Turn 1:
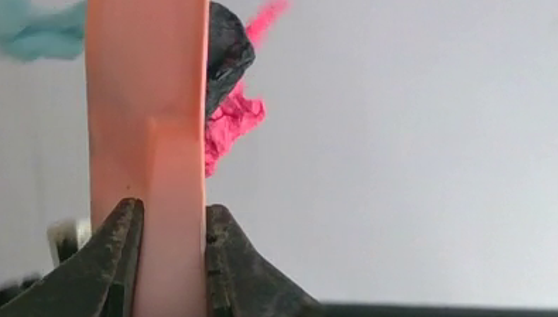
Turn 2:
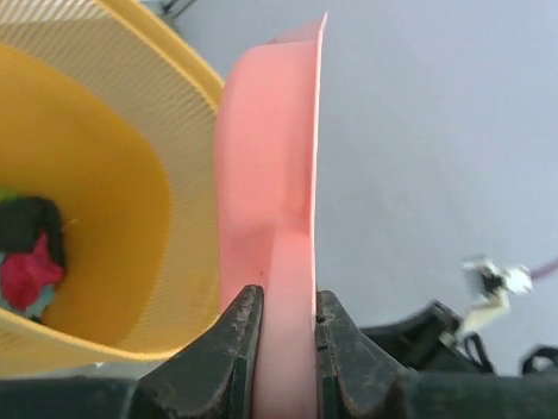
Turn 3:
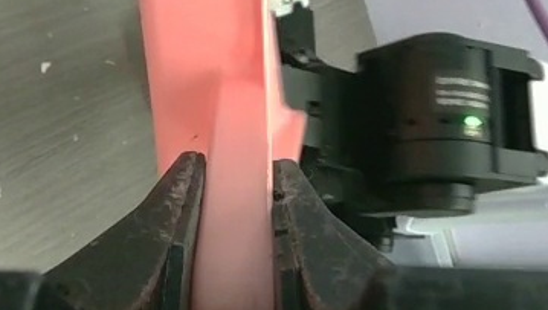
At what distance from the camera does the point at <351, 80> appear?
13.3 inches
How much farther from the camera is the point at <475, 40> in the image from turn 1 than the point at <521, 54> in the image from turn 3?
19.7 inches
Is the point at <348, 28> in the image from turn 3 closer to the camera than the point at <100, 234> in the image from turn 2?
no
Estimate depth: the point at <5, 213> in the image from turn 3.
19.1 inches
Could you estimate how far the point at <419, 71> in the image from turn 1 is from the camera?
32.0 inches
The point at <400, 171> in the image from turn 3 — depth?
12.1 inches
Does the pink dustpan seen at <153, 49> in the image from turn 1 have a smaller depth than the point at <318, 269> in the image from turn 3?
no
